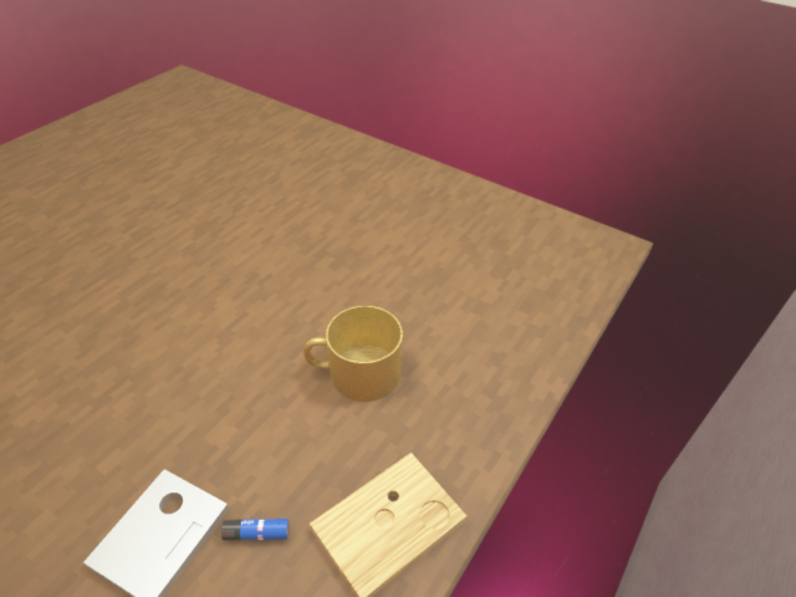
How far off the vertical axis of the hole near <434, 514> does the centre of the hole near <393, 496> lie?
5.1 centimetres

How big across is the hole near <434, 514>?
3.3 centimetres

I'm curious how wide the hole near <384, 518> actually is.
2.3 centimetres

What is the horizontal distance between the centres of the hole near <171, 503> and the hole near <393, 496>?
24.8 centimetres

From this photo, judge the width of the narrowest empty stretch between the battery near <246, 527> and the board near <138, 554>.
0.9 centimetres

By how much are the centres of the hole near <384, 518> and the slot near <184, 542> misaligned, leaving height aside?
21.5 centimetres

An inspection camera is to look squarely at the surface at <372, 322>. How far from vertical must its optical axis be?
90°

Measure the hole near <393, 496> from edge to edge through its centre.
1.3 centimetres

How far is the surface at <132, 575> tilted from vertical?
90°

